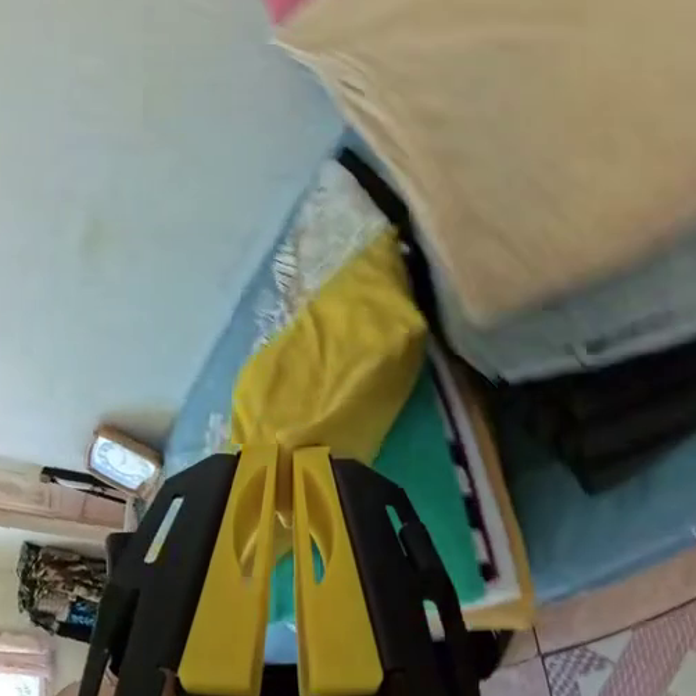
1. am i right that the spot at pixel <32, 516> is further from camera than the spot at pixel <53, 404>
A. No
B. Yes
B.
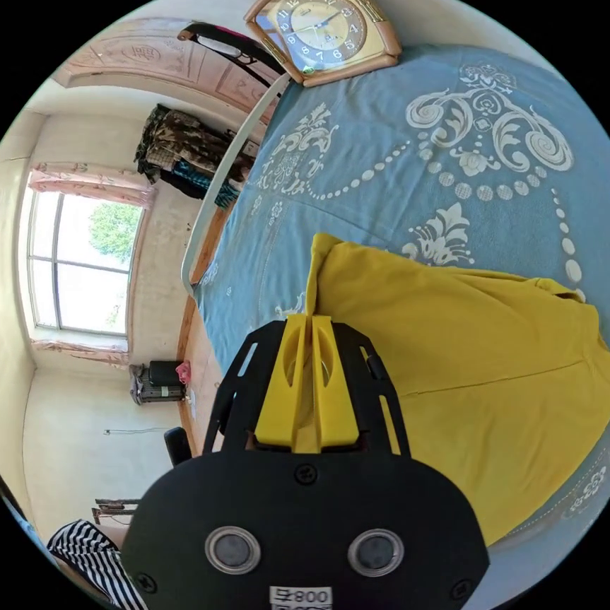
2. am i right that the spot at pixel <196, 408> is further from camera than the spot at pixel <481, 362>
A. Yes
B. No
A.
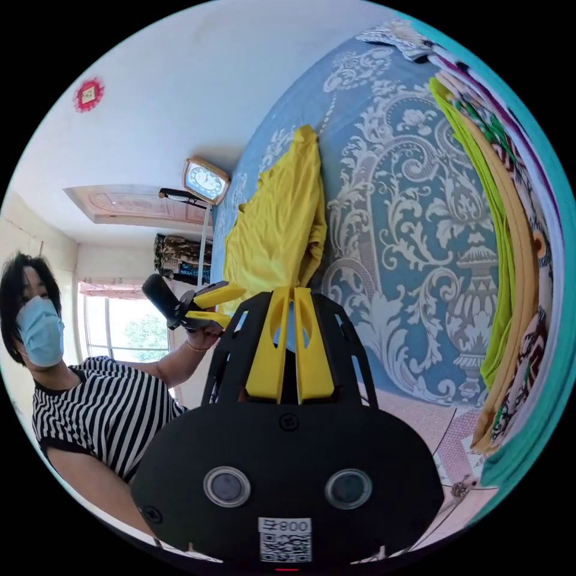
3. am i right that the spot at pixel <185, 200> is further from camera than the spot at pixel <141, 312>
A. Yes
B. No
B.
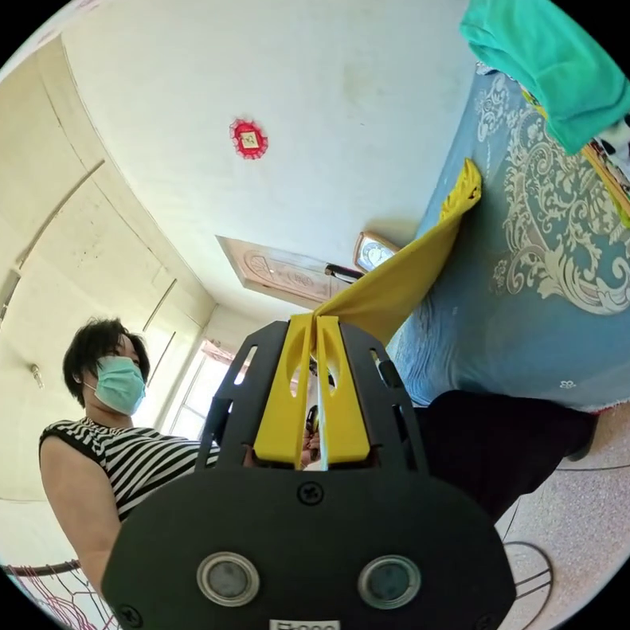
4. am i right that the spot at pixel <386, 491> is further from camera than the spot at pixel <345, 178>
A. No
B. Yes
A.
